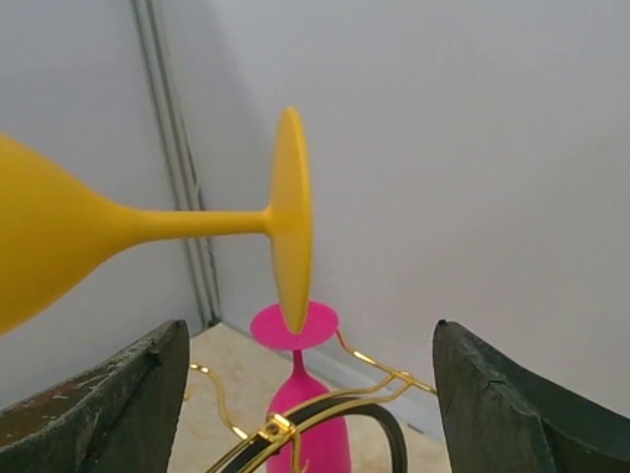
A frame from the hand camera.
depth to pixel <566, 72>: 466 millimeters
front-most of pixel <487, 95>, pixel <257, 85>: pixel <487, 95>
line length pixel <288, 305> to pixel <257, 85>: 619 millimeters
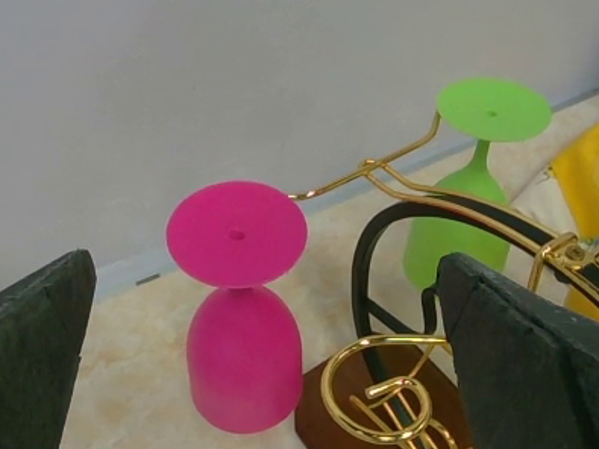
depth to pixel <413, 232>: 509 millimeters
line length pixel <504, 161> to pixel <217, 34>: 414 millimeters
